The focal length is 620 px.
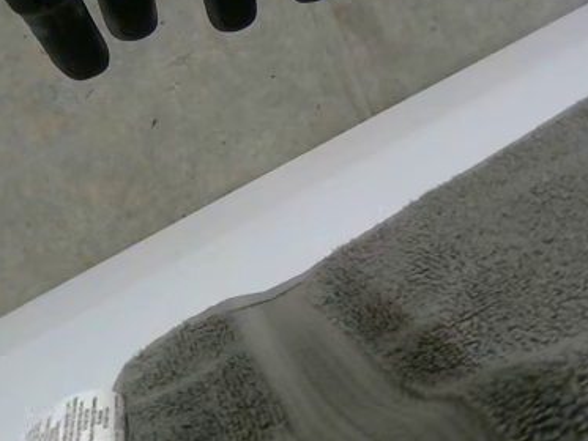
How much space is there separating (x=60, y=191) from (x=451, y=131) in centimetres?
38.1

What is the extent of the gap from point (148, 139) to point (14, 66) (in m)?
0.136

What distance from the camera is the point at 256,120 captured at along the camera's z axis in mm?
657

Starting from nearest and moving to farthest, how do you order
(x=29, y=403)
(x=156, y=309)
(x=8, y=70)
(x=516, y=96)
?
1. (x=29, y=403)
2. (x=156, y=309)
3. (x=516, y=96)
4. (x=8, y=70)

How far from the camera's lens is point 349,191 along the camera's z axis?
47.7cm

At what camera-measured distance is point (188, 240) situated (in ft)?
1.857

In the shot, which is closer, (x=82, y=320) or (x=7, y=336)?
(x=82, y=320)

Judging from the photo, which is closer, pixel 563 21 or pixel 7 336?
pixel 7 336

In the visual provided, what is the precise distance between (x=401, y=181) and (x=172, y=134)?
289 millimetres

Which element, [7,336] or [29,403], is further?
[7,336]

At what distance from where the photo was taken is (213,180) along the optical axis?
65.7cm

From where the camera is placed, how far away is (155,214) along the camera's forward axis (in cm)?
64.8

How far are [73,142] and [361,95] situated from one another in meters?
0.303

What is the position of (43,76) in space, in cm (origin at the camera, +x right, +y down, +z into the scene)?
(-23.6, -13.6, 60.0)

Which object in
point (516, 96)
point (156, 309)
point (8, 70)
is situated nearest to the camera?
point (156, 309)

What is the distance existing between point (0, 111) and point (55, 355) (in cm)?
27.4

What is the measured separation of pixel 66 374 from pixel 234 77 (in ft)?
1.165

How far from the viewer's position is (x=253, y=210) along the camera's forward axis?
55.4 cm

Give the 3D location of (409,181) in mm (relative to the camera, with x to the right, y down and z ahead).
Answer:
(81, -27, 429)

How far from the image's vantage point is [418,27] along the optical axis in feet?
2.237

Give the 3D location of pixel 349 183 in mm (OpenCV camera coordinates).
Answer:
(45, -29, 495)

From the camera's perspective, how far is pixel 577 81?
0.460m

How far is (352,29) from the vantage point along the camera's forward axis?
0.664 meters
